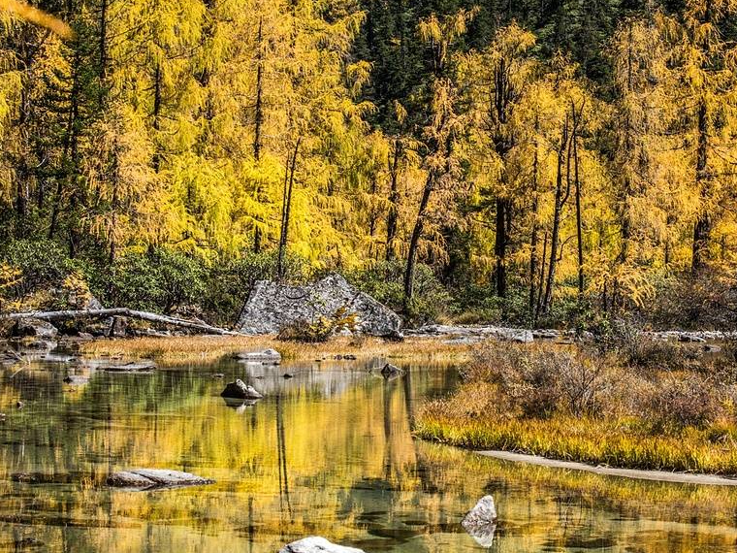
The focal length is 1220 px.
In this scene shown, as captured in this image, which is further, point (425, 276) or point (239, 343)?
point (425, 276)

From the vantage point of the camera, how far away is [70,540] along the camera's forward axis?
12.2 meters

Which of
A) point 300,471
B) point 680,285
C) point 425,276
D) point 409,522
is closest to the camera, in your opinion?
point 409,522

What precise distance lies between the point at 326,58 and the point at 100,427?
141ft

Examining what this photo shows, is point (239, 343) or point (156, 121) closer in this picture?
point (239, 343)

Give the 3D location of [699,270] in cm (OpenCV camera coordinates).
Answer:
(1314, -25, 4787)

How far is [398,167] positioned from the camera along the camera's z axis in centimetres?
6377

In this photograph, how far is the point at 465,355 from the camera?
3897 cm

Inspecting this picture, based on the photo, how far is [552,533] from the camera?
43.1 feet

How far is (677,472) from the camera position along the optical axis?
57.4ft

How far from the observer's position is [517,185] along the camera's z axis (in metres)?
55.7

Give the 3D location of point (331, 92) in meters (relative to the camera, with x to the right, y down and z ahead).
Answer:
(-1.80, -8.95, 59.93)

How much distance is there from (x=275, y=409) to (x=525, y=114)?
35.0 metres

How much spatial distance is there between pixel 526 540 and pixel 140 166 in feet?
122

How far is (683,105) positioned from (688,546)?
39612mm

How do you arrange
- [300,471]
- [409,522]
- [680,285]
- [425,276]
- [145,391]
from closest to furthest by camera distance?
[409,522] < [300,471] < [145,391] < [680,285] < [425,276]

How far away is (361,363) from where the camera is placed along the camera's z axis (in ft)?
122

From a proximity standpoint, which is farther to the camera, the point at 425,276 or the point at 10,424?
the point at 425,276

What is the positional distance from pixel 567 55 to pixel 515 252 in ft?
45.4

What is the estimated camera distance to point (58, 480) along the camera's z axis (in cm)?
1556

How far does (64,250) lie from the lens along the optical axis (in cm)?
4470

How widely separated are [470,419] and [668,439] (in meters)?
4.02

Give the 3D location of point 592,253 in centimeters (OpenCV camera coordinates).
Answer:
(1003, -102, 5420)
